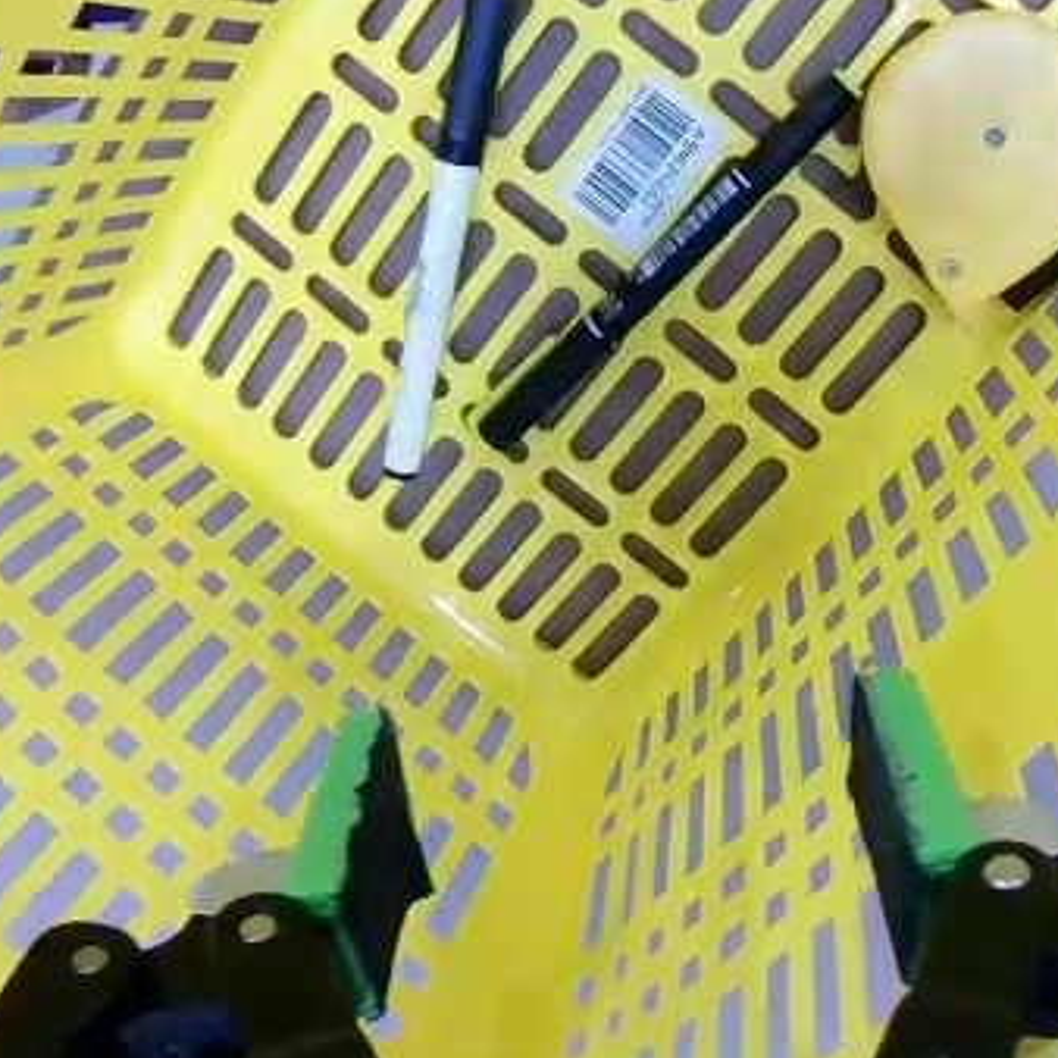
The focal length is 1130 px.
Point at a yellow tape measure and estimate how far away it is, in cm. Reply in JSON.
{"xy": [993, 158], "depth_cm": 22.9}
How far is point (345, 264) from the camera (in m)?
0.302
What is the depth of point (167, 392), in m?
0.321
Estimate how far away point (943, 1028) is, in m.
0.076
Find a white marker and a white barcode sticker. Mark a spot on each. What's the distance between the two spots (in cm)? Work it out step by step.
White marker: at (436, 211), depth ≈ 27.9 cm
White barcode sticker: at (646, 158), depth ≈ 27.2 cm
Gap in the image plane ≈ 5.3 cm
Depth gap = 27.9 − 27.2 = 0.7 cm
Distance = √(gap in the image plane² + depth gap²) = √(5.3² + 0.7²) = 5.3 cm
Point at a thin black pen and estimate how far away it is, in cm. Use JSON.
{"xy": [665, 261], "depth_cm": 26.9}
